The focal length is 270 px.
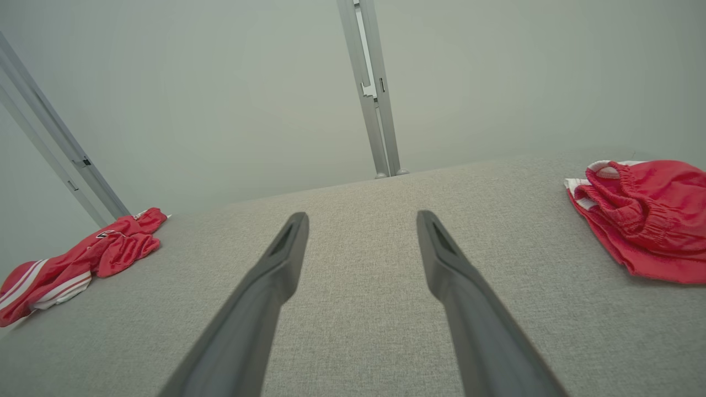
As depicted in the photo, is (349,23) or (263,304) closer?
(263,304)

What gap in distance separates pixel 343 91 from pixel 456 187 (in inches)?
17.59

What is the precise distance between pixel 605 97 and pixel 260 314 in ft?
3.001

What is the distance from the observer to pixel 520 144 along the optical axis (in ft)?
2.423

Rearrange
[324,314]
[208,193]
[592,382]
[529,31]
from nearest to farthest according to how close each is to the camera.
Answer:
[592,382] < [324,314] < [529,31] < [208,193]

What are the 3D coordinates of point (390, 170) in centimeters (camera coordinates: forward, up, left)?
(83.4, 8.1, -11.7)

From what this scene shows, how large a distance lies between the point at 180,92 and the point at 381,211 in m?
0.731

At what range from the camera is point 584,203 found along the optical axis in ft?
1.019

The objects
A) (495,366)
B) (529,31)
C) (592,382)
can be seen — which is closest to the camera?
(495,366)

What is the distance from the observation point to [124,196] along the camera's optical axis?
990mm

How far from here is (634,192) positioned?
0.872 ft

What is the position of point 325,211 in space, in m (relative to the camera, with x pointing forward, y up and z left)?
(0.448, -0.025, 0.045)

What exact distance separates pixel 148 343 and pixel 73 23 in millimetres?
942

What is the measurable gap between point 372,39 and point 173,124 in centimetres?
64.6

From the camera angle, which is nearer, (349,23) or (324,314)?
(324,314)

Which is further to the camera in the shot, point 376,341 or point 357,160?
point 357,160

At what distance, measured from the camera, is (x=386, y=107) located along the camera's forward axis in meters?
0.738

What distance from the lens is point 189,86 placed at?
0.764 m

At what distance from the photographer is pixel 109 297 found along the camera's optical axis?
15.47 inches

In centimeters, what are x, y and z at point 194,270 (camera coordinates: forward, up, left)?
(39.4, -10.9, 23.2)

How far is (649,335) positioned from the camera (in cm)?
19.3

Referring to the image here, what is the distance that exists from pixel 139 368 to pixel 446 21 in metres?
0.815

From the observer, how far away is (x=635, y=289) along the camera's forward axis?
224mm
